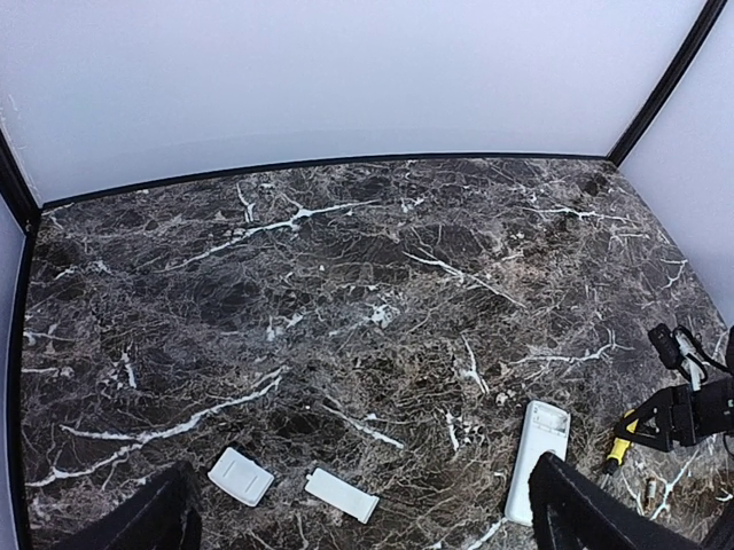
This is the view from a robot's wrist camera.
The squarish cover near <241, 476> lies at a distance from the longer cover near <341, 495> of about 88 millimetres.
Along the camera's viewing axis, the longer cover near <341, 495> is 307 millimetres out.
Given the surface at <290, 410> and the squarish cover near <241, 476>, the farther one from the lens is the surface at <290, 410>.
From the viewpoint of this photo, the surface at <442, 394> is 381 millimetres away.
Along the optical axis, the surface at <410, 193> is offset behind the surface at <545, 364> by 119 millimetres.
Going straight from the surface at <442, 394> to the surface at <118, 42> covers 512 millimetres.
